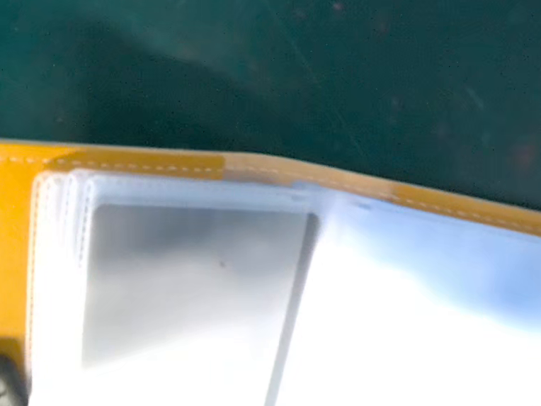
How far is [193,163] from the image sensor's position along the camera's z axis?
0.370 feet

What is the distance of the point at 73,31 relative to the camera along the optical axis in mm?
118

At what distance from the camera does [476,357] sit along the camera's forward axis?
0.130 meters

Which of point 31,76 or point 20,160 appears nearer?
point 20,160

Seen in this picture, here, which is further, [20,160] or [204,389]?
[204,389]

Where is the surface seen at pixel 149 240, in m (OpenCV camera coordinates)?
(-0.029, 0.008, 0.109)

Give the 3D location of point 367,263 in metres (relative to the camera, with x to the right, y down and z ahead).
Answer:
(0.023, 0.014, 0.123)

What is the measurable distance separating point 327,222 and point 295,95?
0.031 metres

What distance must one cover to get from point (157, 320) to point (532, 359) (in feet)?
0.307

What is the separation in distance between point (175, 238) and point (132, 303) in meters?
0.019

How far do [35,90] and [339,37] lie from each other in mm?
82

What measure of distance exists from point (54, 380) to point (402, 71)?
0.110 metres

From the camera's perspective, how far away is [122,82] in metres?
0.121

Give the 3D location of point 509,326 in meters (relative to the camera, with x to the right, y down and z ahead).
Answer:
(0.058, 0.028, 0.126)

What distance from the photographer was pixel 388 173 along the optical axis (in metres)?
0.125

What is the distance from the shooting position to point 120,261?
0.109m

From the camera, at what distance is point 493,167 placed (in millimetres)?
122

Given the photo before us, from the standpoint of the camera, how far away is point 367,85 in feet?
0.387

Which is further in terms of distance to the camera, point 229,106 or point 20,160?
point 229,106

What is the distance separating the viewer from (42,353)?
0.112m

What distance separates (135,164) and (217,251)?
2.8cm
